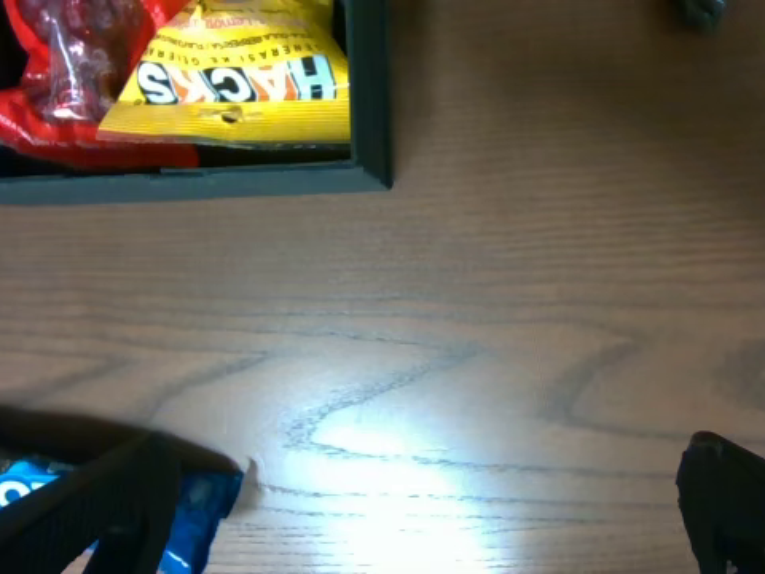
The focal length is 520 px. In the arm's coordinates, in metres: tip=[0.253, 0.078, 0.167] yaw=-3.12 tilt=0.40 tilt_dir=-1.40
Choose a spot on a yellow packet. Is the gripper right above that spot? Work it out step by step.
Yellow packet: pixel (236, 82)
Spot straight below the gripper: (448, 340)
Error right in the picture ≈ -0.089 m
Error up in the picture ≈ 0.117 m
Picture right, in the arm's axes = (cos(yaw), sin(yaw)) = (cos(-3.12), sin(-3.12)) = (-1.000, -0.022)
Picture up, in the arm's axes = (-sin(yaw), cos(yaw)) = (0.022, -1.000)
Move = error right · picture right + error up · picture up = -0.089 · (-1.000, -0.022) + 0.117 · (0.022, -1.000) = (0.092, -0.115) m
Goal = tip + move = (0.253, 0.078) + (0.092, -0.115) = (0.345, -0.037) m
Length of the move = √(0.092² + (-0.115)²) = 0.147 m
Lined up (within 0.02 m)? 0.147 ≥ 0.02, so no
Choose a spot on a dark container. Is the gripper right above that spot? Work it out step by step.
Dark container: pixel (0, 184)
Spot straight below the gripper: (448, 340)
Error right in the picture ≈ -0.173 m
Error up in the picture ≈ 0.070 m
Picture right, in the arm's axes = (cos(yaw), sin(yaw)) = (cos(-3.12), sin(-3.12)) = (-1.000, -0.022)
Picture up, in the arm's axes = (-sin(yaw), cos(yaw)) = (0.022, -1.000)
Move = error right · picture right + error up · picture up = -0.173 · (-1.000, -0.022) + 0.070 · (0.022, -1.000) = (0.175, -0.066) m
Goal = tip + move = (0.253, 0.078) + (0.175, -0.066) = (0.428, 0.012) m
Length of the move = √(0.175² + (-0.066)²) = 0.187 m
Lined up (within 0.02 m)? 0.187 ≥ 0.02, so no
